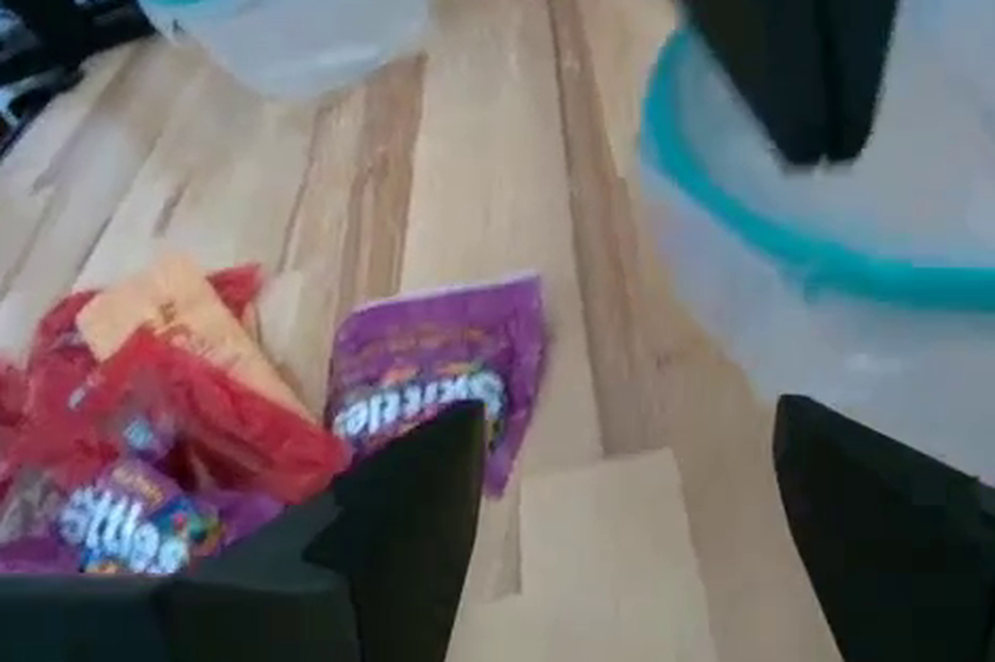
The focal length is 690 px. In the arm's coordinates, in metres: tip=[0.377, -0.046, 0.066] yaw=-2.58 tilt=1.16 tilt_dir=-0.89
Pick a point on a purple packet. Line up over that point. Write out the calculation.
Purple packet: at (433, 370)
Spot straight below the gripper: (689, 604)
Offset right in the image: about -0.065 m
Offset up in the image: about 0.069 m
Image right, in the arm's axes = (cos(yaw), sin(yaw)) = (cos(-2.58), sin(-2.58)) = (-0.846, -0.533)
Image up, in the arm's axes = (-sin(yaw), cos(yaw)) = (0.533, -0.846)
Move = offset right * image right + offset up * image up = -0.065 * (-0.846, -0.533) + 0.069 * (0.533, -0.846) = (0.092, -0.024) m
New position = tip + move = (0.377, -0.046) + (0.092, -0.024) = (0.469, -0.070) m
Distance to move = sqrt(0.092^2 + (-0.024)^2) = 0.095 m
Lined up already (within 0.02 m)? 0.095 >= 0.02, so no
